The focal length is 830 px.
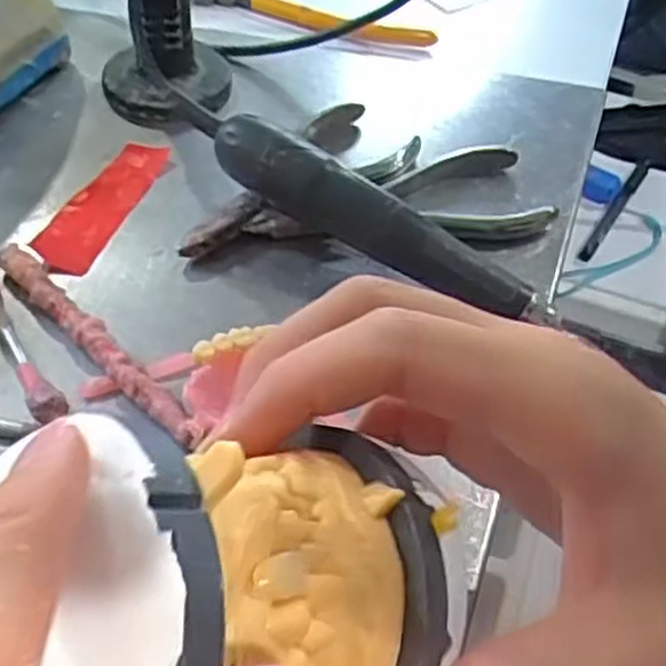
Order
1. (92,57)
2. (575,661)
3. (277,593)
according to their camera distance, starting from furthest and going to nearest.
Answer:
(92,57) → (575,661) → (277,593)

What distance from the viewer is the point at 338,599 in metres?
0.14

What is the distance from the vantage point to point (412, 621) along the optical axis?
14.8cm

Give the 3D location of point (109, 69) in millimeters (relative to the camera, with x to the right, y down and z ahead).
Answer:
(-110, -129, 409)

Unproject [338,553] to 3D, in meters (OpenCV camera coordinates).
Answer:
(0.001, 0.038, 0.145)

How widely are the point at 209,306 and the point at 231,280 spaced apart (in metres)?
0.02

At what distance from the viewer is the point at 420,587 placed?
0.15m

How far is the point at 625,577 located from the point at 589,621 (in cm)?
1.2

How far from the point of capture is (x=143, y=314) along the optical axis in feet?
1.00

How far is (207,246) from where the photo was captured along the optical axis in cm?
32.6

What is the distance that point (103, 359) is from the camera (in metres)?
0.28

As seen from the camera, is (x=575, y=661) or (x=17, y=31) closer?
(x=575, y=661)

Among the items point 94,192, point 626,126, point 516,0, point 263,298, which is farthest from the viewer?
point 626,126

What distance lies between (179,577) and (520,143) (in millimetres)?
336

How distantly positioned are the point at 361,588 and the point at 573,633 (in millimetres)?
47

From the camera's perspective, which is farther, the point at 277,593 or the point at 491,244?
the point at 491,244

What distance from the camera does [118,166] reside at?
36.1cm

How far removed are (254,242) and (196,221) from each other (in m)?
0.03

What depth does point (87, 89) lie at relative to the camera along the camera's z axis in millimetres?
412

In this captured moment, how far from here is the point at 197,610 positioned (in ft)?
0.38

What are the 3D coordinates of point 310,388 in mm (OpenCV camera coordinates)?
(-4, 11, 159)

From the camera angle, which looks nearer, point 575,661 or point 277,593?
point 277,593

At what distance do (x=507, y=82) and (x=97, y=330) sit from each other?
0.875 feet
